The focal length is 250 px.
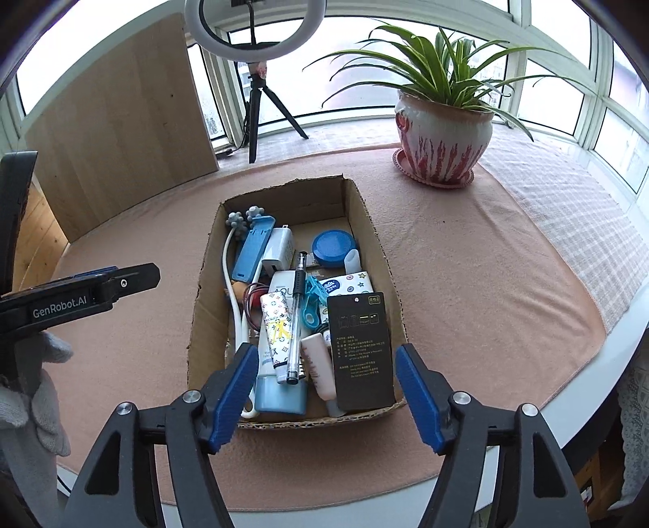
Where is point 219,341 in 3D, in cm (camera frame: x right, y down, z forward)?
(-10.6, 5.9, 22.7)

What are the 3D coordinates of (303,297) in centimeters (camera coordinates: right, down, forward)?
(-2.0, 1.4, 22.4)

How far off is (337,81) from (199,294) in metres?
0.62

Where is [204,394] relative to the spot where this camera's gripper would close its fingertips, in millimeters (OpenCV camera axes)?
(-44, 3, -56)

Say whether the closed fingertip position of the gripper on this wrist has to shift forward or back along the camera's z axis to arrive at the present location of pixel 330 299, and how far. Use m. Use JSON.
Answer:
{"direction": "forward", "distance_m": 0.064}

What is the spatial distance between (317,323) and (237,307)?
0.08 meters

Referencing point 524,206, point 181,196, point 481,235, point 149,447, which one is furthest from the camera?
point 181,196

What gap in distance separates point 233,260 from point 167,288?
0.374 ft

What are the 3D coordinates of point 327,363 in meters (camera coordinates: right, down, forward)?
(0.001, 0.064, 0.189)

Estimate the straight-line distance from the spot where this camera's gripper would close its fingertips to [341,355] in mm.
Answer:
66

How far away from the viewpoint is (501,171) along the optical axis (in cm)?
40.3

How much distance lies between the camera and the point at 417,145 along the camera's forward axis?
313mm

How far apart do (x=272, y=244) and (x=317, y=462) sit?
22.1 centimetres

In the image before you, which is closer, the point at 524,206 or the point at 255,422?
the point at 255,422

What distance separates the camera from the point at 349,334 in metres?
0.19

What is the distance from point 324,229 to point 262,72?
367 millimetres

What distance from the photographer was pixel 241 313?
0.25m

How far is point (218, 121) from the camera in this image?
0.51 meters

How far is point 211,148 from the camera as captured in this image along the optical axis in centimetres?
44.1

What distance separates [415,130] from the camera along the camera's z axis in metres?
0.29

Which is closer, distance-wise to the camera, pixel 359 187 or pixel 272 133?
pixel 359 187

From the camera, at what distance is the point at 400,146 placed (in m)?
0.45

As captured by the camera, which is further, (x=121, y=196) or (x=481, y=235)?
(x=121, y=196)

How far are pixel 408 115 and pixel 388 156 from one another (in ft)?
0.49

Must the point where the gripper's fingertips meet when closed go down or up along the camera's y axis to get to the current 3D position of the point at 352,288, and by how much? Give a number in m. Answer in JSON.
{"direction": "up", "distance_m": 0.031}

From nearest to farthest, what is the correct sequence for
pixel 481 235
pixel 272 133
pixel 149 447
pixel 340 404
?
pixel 149 447
pixel 340 404
pixel 481 235
pixel 272 133

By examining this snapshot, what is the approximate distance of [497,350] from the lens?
0.21m
